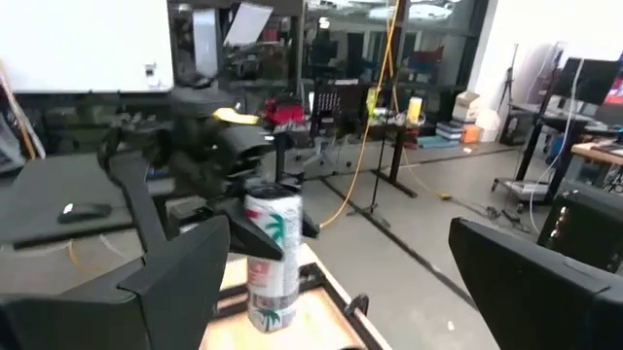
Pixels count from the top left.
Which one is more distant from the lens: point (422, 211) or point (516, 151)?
Point (516, 151).

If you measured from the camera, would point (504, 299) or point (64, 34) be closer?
Point (504, 299).

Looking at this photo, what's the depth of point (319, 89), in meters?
Approx. 2.30 m.

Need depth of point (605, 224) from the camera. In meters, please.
Approx. 2.21 m.

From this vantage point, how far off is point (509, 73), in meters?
Approx. 5.04 m.

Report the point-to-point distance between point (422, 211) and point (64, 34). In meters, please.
Approx. 3.38 m.

